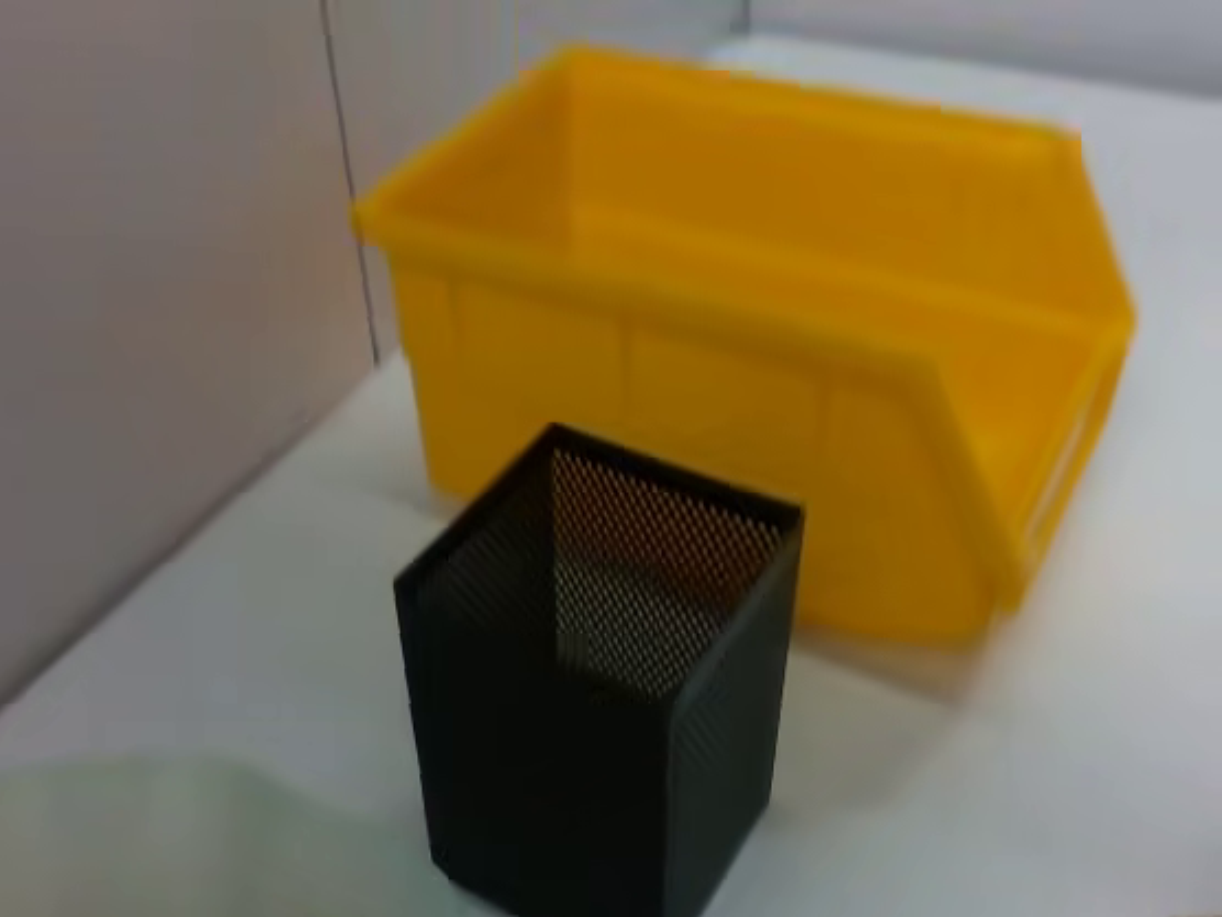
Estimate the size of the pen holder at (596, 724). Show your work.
Real size ~ 12.8 cm
Edges: (507, 911), (659, 461)
Size in the image = sqrt((659 - 507)**2 + (911 - 461)**2) = 475 px
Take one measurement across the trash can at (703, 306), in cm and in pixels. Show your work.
Real size ~ 25.5 cm
Edges: (361, 200), (1101, 430)
Size in the image = sqrt((1101 - 361)**2 + (430 - 200)**2) = 775 px
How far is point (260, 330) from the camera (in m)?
0.49
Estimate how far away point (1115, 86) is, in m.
0.72
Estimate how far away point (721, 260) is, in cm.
50.2
